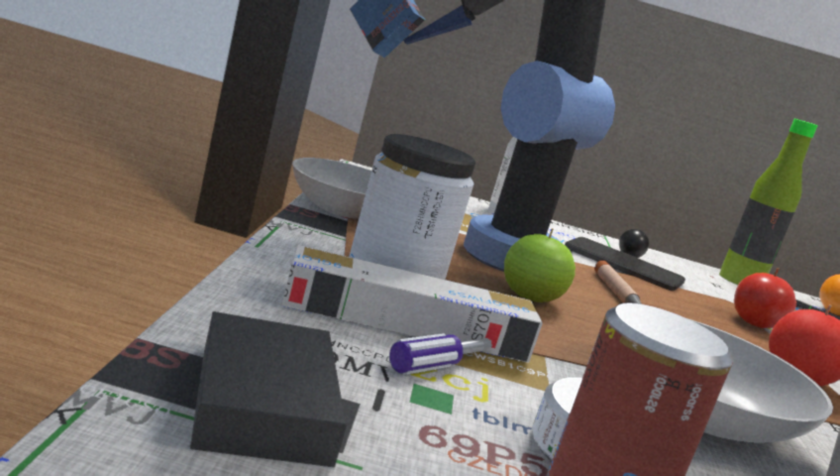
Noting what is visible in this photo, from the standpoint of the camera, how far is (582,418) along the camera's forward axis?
0.41 metres

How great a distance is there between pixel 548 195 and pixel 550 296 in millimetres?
133

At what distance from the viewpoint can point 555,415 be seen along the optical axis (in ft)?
1.61

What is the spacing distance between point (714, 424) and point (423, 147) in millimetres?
311

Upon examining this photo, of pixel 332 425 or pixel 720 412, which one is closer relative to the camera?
pixel 332 425

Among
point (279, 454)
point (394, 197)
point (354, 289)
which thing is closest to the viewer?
point (279, 454)

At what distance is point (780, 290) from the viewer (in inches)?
34.79

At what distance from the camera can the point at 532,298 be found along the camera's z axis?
0.76 meters

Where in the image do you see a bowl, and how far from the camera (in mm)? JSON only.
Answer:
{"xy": [336, 177], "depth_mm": 949}

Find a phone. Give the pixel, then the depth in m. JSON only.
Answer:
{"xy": [626, 263], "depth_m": 0.997}

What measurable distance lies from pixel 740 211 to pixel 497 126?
436 millimetres

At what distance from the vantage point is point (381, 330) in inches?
24.32

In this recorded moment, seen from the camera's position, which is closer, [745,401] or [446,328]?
[446,328]

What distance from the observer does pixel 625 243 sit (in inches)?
41.50

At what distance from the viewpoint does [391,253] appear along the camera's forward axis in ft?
2.18

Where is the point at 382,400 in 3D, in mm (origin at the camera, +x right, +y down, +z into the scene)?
(-24, 104, 513)

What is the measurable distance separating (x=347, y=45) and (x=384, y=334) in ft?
15.08

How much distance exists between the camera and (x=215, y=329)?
0.48 meters

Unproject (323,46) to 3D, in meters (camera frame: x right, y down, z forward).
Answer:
(-0.623, -1.236, 5.164)
